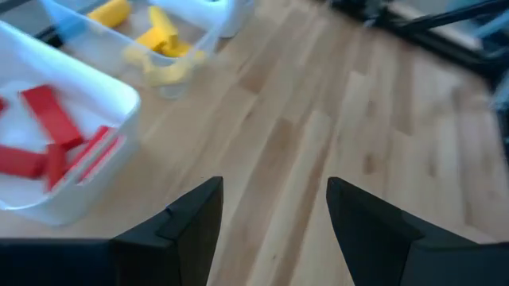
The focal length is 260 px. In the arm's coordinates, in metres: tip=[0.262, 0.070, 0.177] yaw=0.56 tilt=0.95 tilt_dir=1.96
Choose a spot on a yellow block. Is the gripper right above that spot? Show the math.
Yellow block: at (110, 14)
Where the gripper would land: (224, 263)
Offset right in the picture ~ -0.196 m
Offset up in the picture ~ 0.325 m
Picture right, in the arm's axes = (cos(yaw), sin(yaw)) = (cos(0.56), sin(0.56)) = (0.847, 0.531)
Picture up, in the arm's axes = (-sin(yaw), cos(yaw)) = (-0.531, 0.847)
Move = offset right * picture right + offset up * picture up = -0.196 * (0.847, 0.531) + 0.325 * (-0.531, 0.847) = (-0.339, 0.171) m
New position = tip + move = (0.262, 0.070) + (-0.339, 0.171) = (-0.077, 0.241) m
Length of the move = sqrt((-0.339)**2 + 0.171**2) = 0.380 m
Lined up (within 0.02 m)? 0.380 >= 0.02, so no
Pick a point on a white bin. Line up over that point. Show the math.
White bin: at (99, 100)
Where the gripper would land: (224, 263)
Offset right in the picture ~ -0.157 m
Offset up in the picture ~ 0.158 m
Picture right, in the arm's axes = (cos(yaw), sin(yaw)) = (cos(0.56), sin(0.56)) = (0.847, 0.531)
Picture up, in the arm's axes = (-sin(yaw), cos(yaw)) = (-0.531, 0.847)
Move = offset right * picture right + offset up * picture up = -0.157 * (0.847, 0.531) + 0.158 * (-0.531, 0.847) = (-0.217, 0.050) m
New position = tip + move = (0.262, 0.070) + (-0.217, 0.050) = (0.045, 0.120) m
Length of the move = sqrt((-0.217)**2 + 0.050**2) = 0.223 m
Lined up before the move (within 0.02 m)? 0.223 >= 0.02, so no
